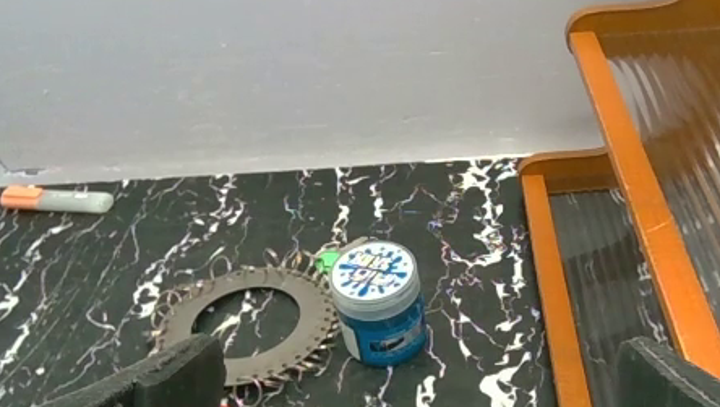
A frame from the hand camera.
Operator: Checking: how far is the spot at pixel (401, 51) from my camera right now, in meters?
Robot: About 0.680 meters.
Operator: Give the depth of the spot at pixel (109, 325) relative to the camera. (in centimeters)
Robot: About 60.6 centimeters.
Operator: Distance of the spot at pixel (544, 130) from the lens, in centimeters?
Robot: About 70.7 centimeters.
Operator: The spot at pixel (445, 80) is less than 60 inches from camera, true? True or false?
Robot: True.
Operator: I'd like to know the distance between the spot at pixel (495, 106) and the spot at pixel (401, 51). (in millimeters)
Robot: About 107 millimeters.
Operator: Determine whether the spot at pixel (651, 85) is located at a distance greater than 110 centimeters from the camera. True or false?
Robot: False.
